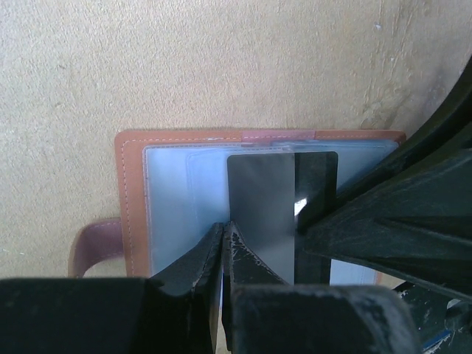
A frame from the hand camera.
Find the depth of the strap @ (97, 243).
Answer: 0.14 metres
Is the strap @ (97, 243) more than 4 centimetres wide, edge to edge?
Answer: No
